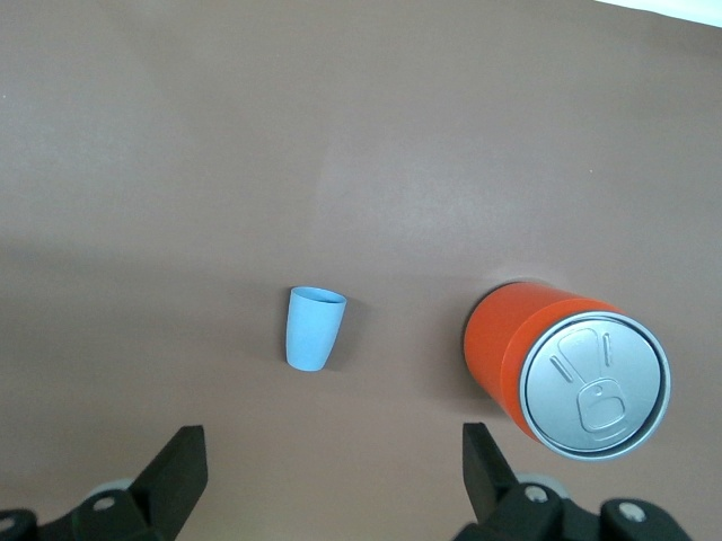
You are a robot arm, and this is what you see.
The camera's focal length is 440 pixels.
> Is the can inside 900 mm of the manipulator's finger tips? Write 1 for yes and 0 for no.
1
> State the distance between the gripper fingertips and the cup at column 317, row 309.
around 418 mm
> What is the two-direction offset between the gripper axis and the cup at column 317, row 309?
47 mm to the left and 37 mm down
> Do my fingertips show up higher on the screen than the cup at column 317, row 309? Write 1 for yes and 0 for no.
0
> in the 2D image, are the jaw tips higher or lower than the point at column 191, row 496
higher
